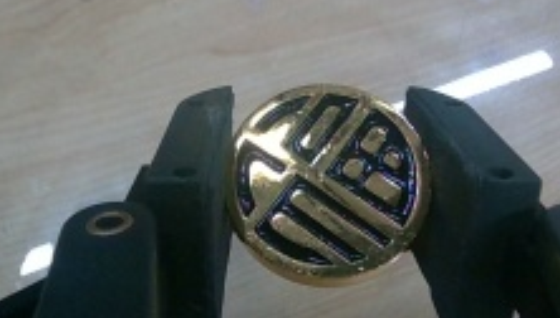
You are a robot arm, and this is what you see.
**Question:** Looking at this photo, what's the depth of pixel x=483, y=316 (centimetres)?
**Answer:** about 8.4 centimeters

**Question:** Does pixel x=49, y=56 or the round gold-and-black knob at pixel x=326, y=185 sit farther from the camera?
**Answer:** pixel x=49, y=56

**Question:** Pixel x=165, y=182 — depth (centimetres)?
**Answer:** about 7.6 centimeters

